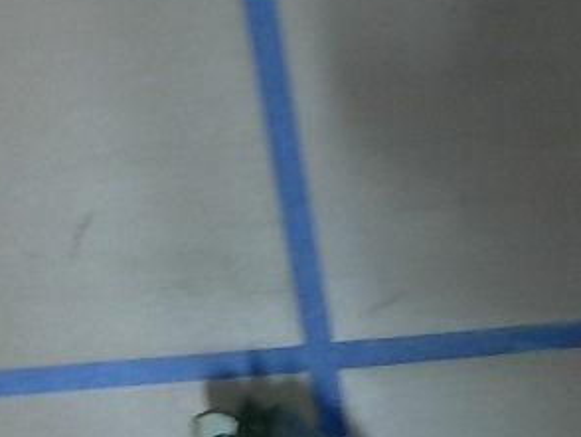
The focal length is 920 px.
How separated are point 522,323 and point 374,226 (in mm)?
60

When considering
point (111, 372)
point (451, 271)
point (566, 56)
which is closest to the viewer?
point (566, 56)

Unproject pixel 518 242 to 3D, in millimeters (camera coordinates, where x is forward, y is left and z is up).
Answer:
(294, -74, -8)

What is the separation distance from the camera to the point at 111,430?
1.066ft

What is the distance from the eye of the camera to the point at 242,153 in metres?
0.294

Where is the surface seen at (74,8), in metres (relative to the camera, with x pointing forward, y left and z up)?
(0.287, 0.065, 0.063)

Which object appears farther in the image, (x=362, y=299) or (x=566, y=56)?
(x=362, y=299)

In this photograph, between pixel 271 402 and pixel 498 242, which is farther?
pixel 271 402

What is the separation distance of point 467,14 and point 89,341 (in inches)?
6.44

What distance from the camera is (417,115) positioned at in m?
0.286

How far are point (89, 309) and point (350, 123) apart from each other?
107mm

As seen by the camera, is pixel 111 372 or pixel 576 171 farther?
pixel 111 372

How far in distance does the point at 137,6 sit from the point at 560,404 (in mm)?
190

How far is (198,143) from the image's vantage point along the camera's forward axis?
0.295 meters

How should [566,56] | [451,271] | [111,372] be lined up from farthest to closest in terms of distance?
1. [111,372]
2. [451,271]
3. [566,56]

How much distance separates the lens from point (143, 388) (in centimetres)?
32.0

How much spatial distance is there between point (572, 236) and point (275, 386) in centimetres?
11.2

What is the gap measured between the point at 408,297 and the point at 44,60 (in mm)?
136

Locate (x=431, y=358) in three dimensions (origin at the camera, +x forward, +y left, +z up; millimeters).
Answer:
(308, -48, -48)

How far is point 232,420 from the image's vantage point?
0.987 ft

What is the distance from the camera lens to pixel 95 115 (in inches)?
11.64

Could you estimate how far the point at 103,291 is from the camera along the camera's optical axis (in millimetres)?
311

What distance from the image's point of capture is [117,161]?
299 mm
